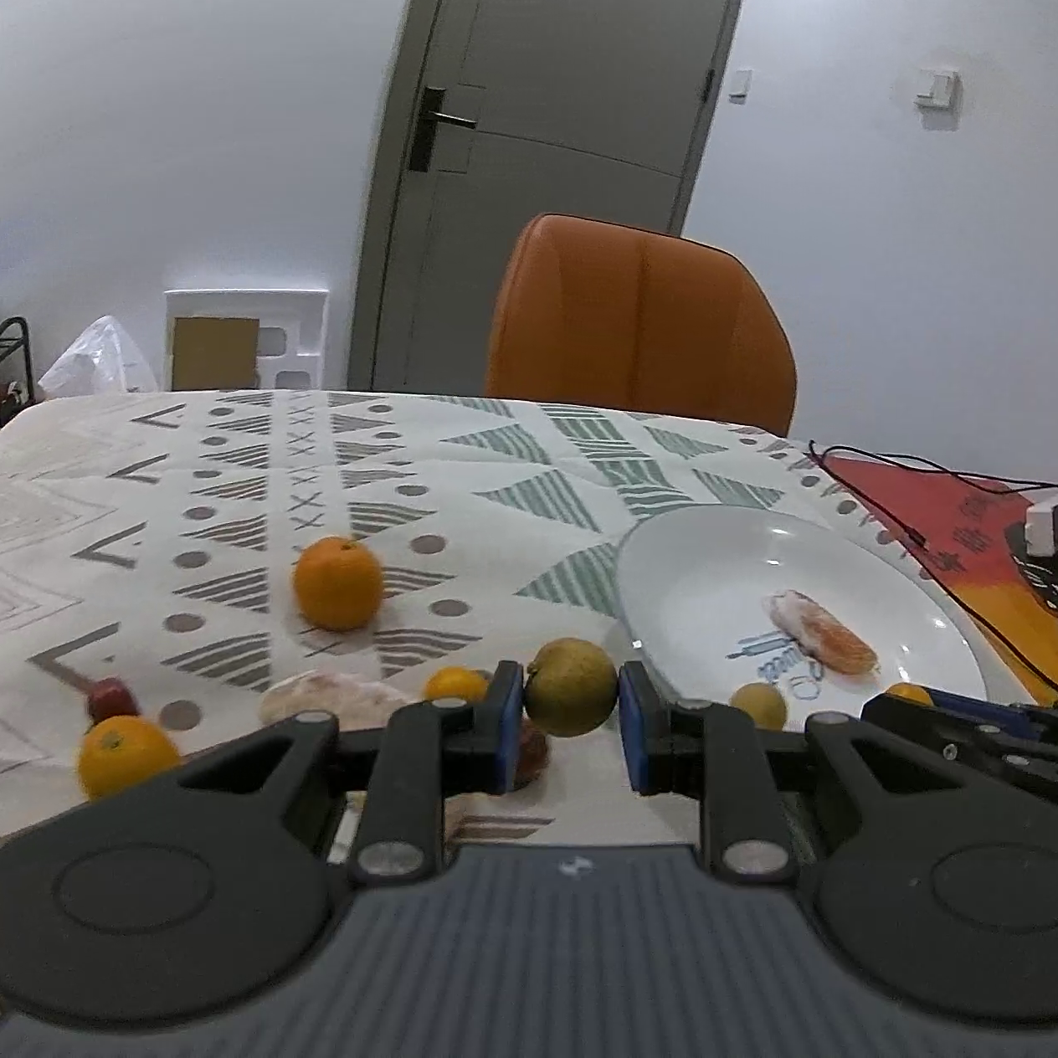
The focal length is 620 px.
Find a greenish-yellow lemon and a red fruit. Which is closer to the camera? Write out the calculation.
Greenish-yellow lemon: at (571, 686), depth ≈ 13.5 cm
Red fruit: at (113, 697), depth ≈ 17.5 cm
Depths: 13.5 < 17.5
Closer: greenish-yellow lemon
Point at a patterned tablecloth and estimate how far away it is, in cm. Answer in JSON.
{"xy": [496, 472], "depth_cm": 40.9}
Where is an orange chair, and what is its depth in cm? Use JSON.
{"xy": [639, 321], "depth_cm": 82.5}
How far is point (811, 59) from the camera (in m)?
1.09
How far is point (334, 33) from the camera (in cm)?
108.9
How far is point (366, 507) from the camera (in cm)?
33.4
